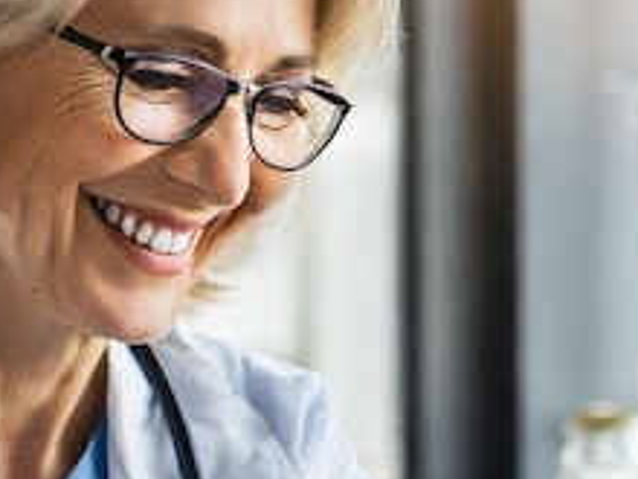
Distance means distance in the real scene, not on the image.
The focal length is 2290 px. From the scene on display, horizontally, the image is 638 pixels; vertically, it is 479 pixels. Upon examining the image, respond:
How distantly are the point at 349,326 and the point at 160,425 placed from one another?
152cm

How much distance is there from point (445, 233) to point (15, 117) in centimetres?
138

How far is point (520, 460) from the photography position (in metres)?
2.98

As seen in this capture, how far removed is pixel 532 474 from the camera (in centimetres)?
299

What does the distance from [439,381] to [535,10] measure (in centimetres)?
50

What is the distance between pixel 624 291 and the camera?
9.76 feet

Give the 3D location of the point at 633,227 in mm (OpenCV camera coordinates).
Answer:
(410, -15, 2978)

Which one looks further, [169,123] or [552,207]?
[552,207]

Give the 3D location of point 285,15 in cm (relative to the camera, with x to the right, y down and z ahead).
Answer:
(-2, -16, 168)

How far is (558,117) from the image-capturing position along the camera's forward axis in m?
2.94

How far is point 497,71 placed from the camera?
2981mm

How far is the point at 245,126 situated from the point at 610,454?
1.07m

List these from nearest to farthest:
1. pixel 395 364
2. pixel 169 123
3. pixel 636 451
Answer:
pixel 169 123 < pixel 636 451 < pixel 395 364

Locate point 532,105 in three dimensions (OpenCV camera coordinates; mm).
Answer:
(273, -171, 2932)

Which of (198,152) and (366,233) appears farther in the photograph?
(366,233)

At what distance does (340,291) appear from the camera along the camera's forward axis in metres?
3.30

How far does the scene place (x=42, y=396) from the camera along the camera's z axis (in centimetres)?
174

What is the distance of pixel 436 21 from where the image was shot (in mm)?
2948

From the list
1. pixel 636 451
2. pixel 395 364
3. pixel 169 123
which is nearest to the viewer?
pixel 169 123

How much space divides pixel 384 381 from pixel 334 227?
0.23 meters

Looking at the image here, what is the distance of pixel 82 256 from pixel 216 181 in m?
0.11

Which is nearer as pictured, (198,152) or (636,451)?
(198,152)

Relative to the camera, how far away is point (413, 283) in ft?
9.93
